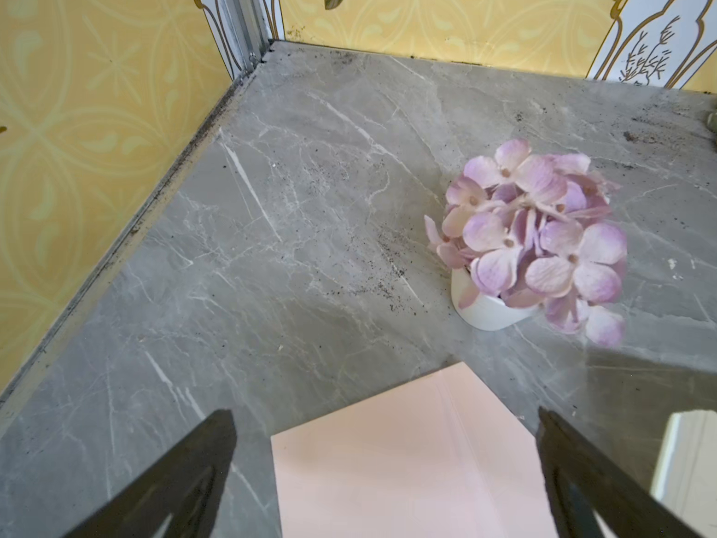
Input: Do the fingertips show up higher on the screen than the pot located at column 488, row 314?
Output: No.
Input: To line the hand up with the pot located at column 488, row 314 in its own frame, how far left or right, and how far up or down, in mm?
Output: Right: 70 mm; down: 34 mm.
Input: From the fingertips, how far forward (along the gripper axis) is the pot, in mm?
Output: Approximately 97 mm.
